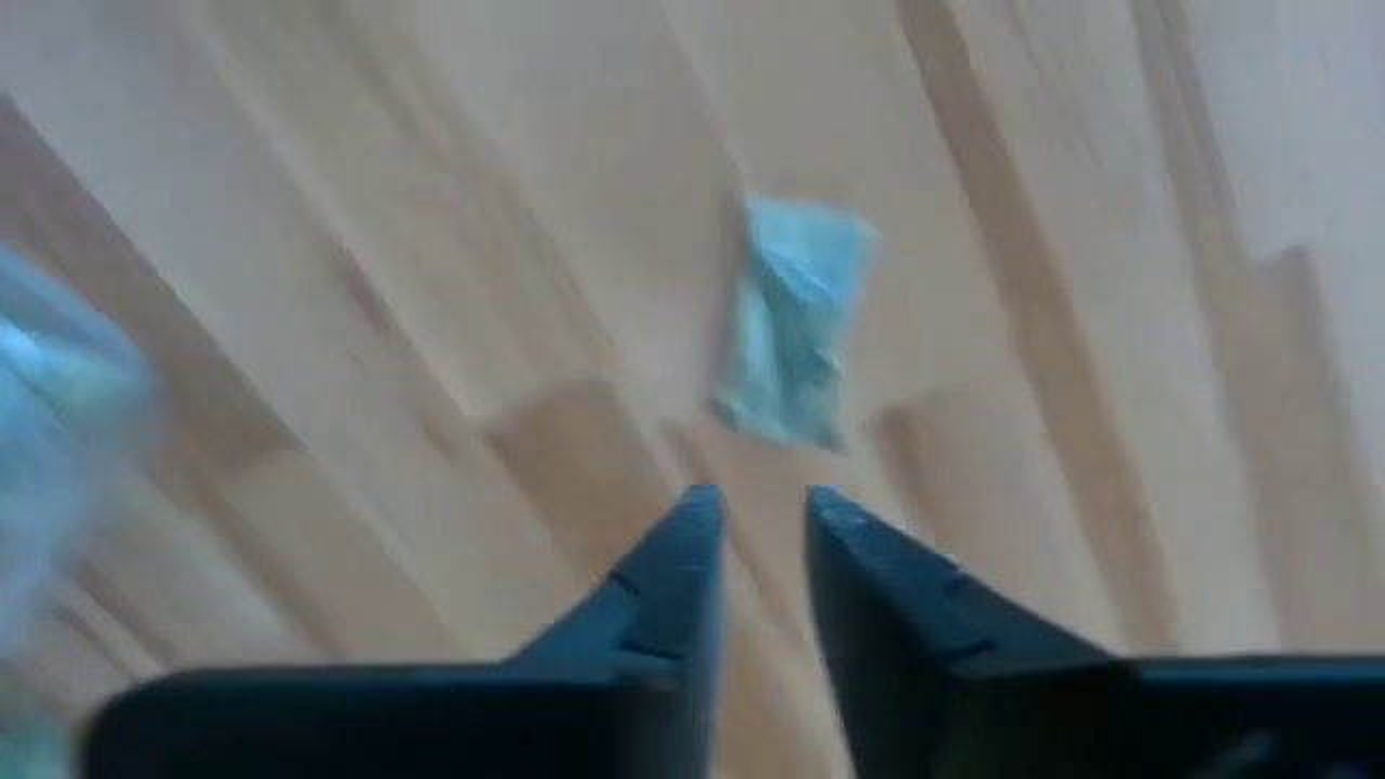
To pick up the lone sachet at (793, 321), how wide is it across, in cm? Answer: 2.9
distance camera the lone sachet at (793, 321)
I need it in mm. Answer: 174
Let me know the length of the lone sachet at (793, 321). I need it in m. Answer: 0.061
